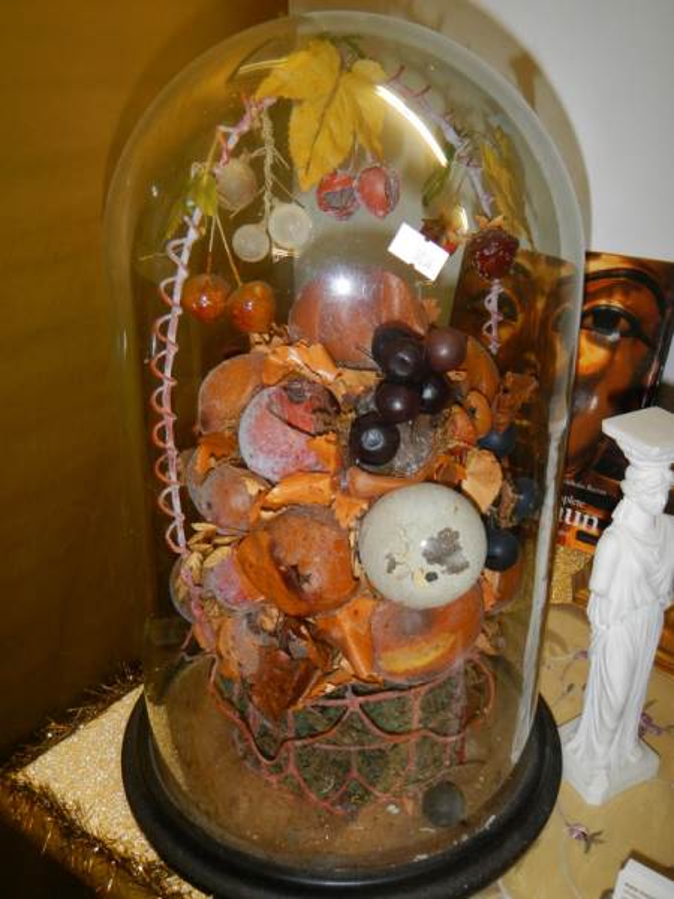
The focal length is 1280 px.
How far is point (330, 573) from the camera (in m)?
0.622
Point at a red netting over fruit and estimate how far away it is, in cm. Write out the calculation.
Position in the image: (364, 737)
Opposite edges: (241, 752), (487, 716)
Size in the image = √((487 - 241)² + (752 - 716)²) = 249 px
Real size ≈ 13.6 cm
Distance from the camera = focal length × real size / size in the image = 1280 × 13.6 / 249 = 69.9 cm
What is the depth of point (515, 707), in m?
0.758
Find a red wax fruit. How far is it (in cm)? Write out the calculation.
Position in the image: (352, 312)
Opposite edges: (288, 322), (420, 301)
Size in the image = √((420 - 288)² + (322 - 301)²) = 134 px
Real size ≈ 6.9 cm
Distance from the camera = focal length × real size / size in the image = 1280 × 6.9 / 134 = 65.9 cm
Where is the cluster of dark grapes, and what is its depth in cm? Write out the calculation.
Position in the image: (405, 385)
Opposite edges: (361, 462), (438, 328)
Size in the image = √((438 - 361)² + (462 - 328)²) = 155 px
Real size ≈ 7.5 cm
Distance from the camera = focal length × real size / size in the image = 1280 × 7.5 / 155 = 61.9 cm
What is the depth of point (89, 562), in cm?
87.5
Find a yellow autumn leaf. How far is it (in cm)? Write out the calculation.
Position in the image: (327, 108)
Opposite edges: (318, 41), (334, 168)
Size in the image = √((334 - 318)² + (168 - 41)²) = 128 px
Real size ≈ 6.7 cm
Distance from the camera = focal length × real size / size in the image = 1280 × 6.7 / 128 = 67.0 cm
